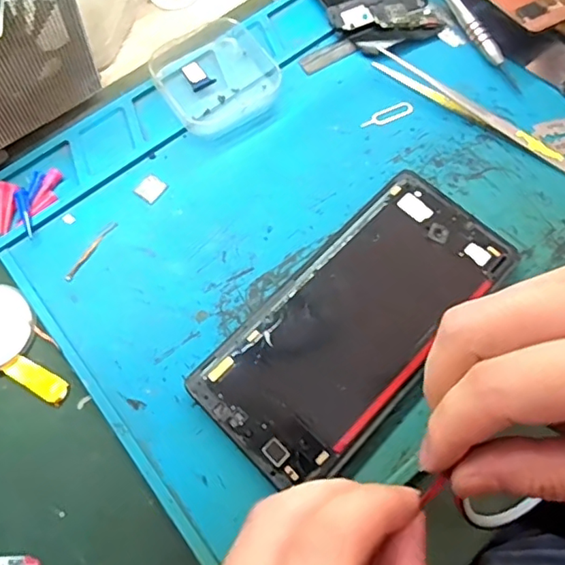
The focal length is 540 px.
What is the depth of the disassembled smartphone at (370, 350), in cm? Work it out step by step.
Opposite edges: (239, 447), (476, 218)
True size across the view: about 15.9 cm
Apparent size = sqrt((476 - 239)^2 + (447 - 218)^2) = 330 px
Depth = focal length * true size / apparent size = 540 * 15.9 / 330 = 26.0 cm
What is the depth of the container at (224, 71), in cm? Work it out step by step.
Opposite edges: (171, 110), (269, 51)
True size across the view: about 6.6 cm
Apparent size = sqrt((269 - 171)^2 + (110 - 51)^2) = 114 px
Depth = focal length * true size / apparent size = 540 * 6.6 / 114 = 31.3 cm
